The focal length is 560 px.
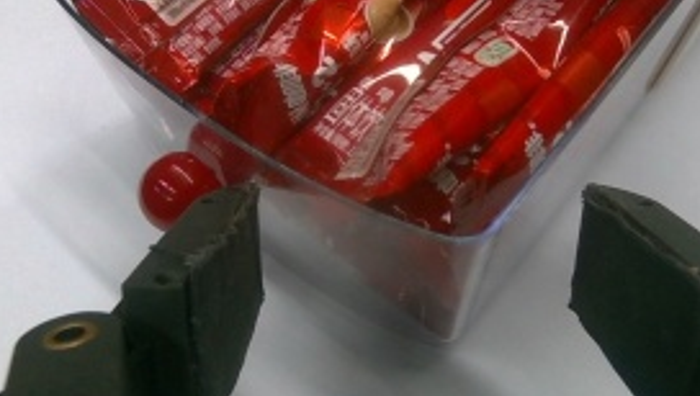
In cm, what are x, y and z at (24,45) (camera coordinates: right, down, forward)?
(-11.2, -5.3, 19.4)

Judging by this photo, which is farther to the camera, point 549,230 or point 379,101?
point 549,230

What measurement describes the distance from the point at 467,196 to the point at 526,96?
32mm

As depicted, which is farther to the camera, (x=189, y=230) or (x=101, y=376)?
(x=189, y=230)

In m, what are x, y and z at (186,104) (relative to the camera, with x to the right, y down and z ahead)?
(-0.033, -0.019, 0.116)

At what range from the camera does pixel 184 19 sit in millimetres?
125

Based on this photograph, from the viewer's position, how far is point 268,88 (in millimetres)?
113

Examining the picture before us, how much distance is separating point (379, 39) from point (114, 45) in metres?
0.058

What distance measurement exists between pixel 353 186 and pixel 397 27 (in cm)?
5.0

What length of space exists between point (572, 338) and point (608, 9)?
0.255 ft

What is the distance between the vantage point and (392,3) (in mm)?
129

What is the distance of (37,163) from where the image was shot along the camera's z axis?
0.533ft

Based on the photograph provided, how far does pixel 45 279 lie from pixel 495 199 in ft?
0.371

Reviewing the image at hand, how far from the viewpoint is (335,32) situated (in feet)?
0.401

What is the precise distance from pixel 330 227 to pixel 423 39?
5.2cm

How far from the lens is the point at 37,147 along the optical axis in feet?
0.545

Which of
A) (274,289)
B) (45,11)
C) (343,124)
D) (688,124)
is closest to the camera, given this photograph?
(343,124)

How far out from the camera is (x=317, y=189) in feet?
0.320

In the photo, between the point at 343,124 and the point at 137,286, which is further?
the point at 343,124

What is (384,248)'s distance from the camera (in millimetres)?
97

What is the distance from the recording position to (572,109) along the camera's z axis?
0.101m

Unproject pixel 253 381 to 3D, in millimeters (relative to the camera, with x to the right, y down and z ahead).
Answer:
(-22, 41, 128)

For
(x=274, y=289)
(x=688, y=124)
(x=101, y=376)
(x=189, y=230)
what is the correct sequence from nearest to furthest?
1. (x=101, y=376)
2. (x=189, y=230)
3. (x=274, y=289)
4. (x=688, y=124)
